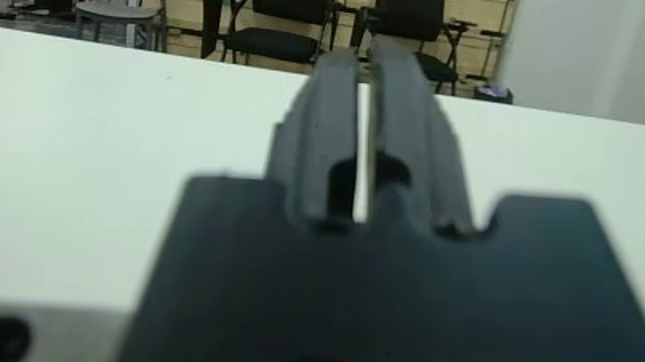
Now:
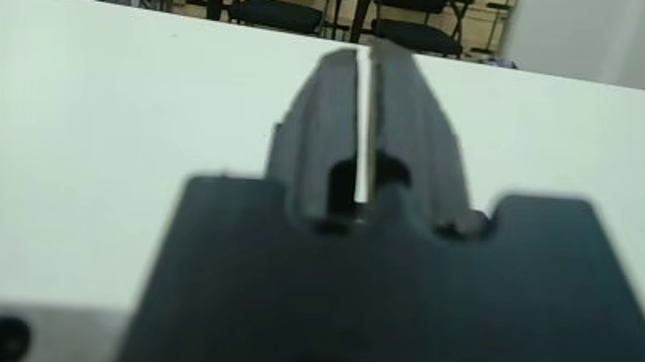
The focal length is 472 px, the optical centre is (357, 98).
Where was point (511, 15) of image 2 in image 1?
[504, 42]
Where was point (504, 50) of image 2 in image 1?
[499, 76]
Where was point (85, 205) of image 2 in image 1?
[73, 274]
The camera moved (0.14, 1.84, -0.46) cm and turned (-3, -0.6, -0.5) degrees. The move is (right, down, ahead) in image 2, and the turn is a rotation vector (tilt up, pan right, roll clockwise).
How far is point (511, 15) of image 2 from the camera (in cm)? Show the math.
In image 1: (504, 42)
Lens distortion: small
Without the rotation = (504, 42) rotated by (3, 0.6, 0.5) degrees = (511, 18)
Parallax in y = 18 − 15 = 3 px, too small to triangulate
Estimated depth ≈ 294.5 cm
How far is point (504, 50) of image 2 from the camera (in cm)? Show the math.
In image 1: (499, 76)
Lens distortion: small
Without the rotation = (499, 76) rotated by (3, 0.6, 0.5) degrees = (505, 52)
Parallax in y = 52 − 50 = 2 px, too small to triangulate
Estimated depth ≈ 293.4 cm
